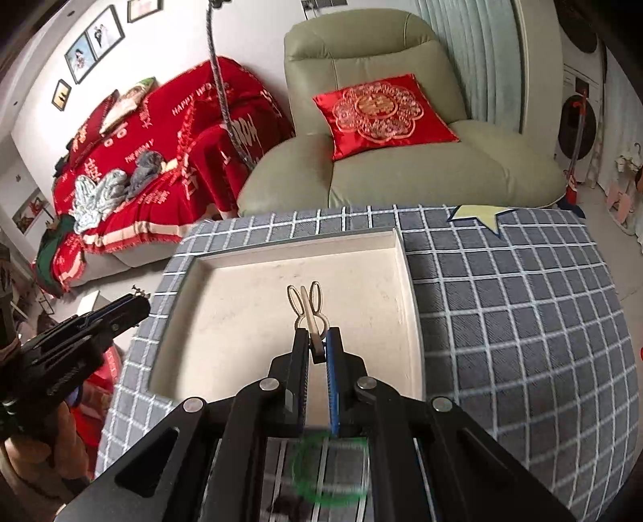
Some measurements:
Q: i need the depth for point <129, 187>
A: 1164 mm
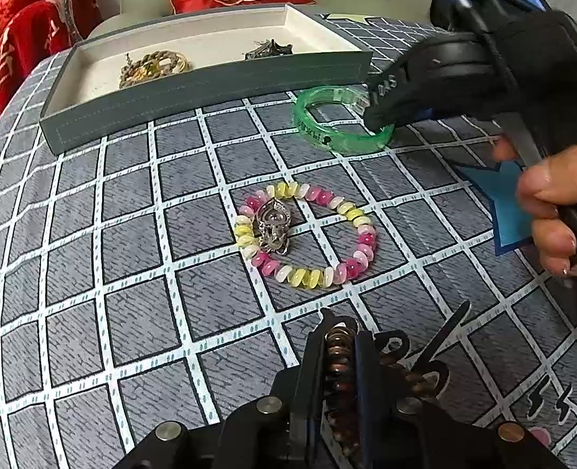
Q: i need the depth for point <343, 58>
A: 258 mm
